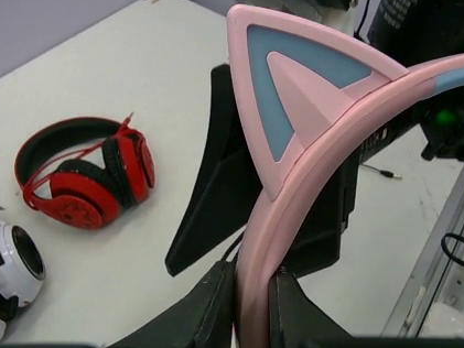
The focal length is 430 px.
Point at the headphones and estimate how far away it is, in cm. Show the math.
Position in the image: (92, 195)
Edge pixels: (23, 195), (148, 149)
Span in pixels = √((148 - 23)² + (195 - 149)²) = 133 px
True span ≈ 15.5 cm
Depth = focal length · true span / span in pixels = 430 · 15.5 / 133 = 50.1 cm
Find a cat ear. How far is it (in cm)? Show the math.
Position in the image: (300, 72)
Edge pixels: (228, 17), (331, 126)
Span in pixels = √((331 - 228)² + (126 - 17)²) = 150 px
True span ≈ 3.9 cm
Depth = focal length · true span / span in pixels = 430 · 3.9 / 150 = 11.2 cm
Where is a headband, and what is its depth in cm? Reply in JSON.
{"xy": [314, 90], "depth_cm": 11.8}
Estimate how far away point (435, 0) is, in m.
0.218
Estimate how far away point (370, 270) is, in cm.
55.7
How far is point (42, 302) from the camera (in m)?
0.483
